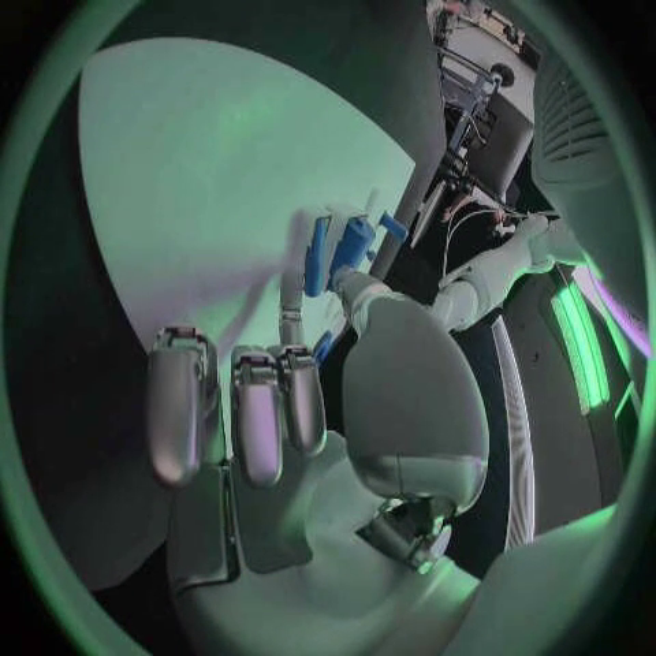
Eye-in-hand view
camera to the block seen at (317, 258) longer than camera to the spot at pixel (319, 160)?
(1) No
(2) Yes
(2)
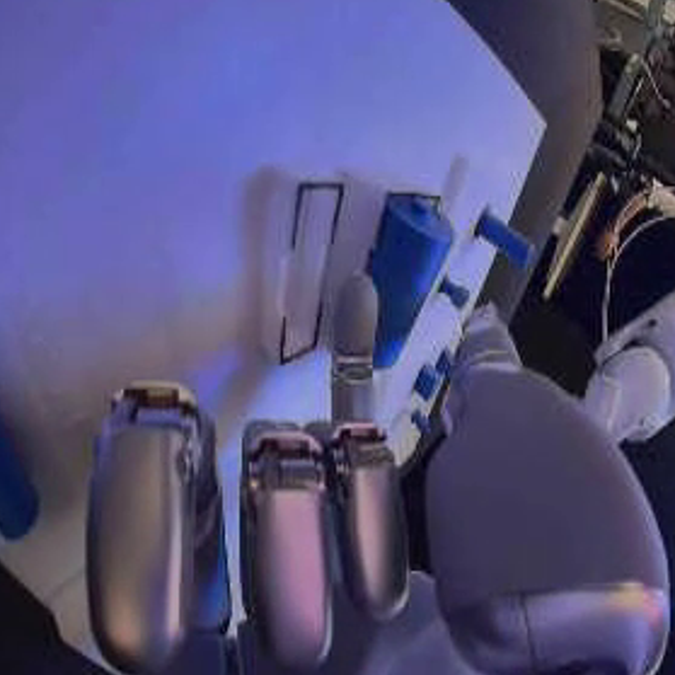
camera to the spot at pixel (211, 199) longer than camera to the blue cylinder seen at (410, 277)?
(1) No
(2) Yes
(1)
